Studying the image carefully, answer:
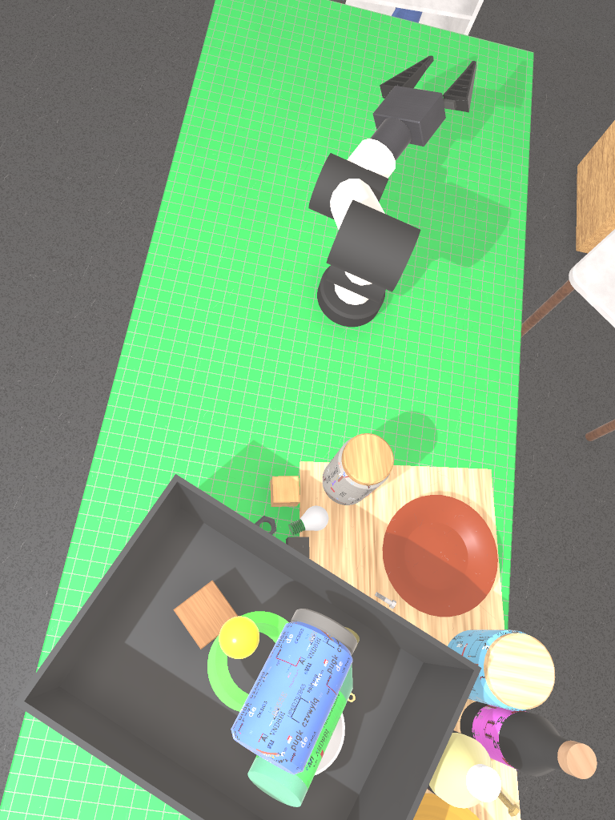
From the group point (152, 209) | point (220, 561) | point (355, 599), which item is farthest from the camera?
point (152, 209)

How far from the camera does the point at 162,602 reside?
82.0cm

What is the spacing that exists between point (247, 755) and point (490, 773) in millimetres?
295

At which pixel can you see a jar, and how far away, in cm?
(507,668), 72.5 cm

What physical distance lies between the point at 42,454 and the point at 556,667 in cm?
150.7

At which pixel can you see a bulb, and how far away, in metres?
[310,520], 0.854 metres

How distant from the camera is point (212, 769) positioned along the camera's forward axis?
0.771 m

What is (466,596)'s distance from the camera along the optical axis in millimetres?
869

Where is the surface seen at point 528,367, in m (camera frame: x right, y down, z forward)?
(0.696, -0.135, 2.088)

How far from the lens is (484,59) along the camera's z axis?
1.191 metres

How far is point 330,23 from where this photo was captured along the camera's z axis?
3.811 ft

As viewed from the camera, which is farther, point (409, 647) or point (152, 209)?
point (152, 209)

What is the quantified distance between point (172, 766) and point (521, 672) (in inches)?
15.77

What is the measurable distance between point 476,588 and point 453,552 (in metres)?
0.053

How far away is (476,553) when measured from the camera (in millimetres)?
894

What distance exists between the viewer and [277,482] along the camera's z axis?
85.7 cm

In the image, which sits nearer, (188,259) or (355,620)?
(355,620)

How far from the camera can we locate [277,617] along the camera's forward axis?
2.439 feet

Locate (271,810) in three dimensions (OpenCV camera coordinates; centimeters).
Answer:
(-4.2, 46.5, 76.7)
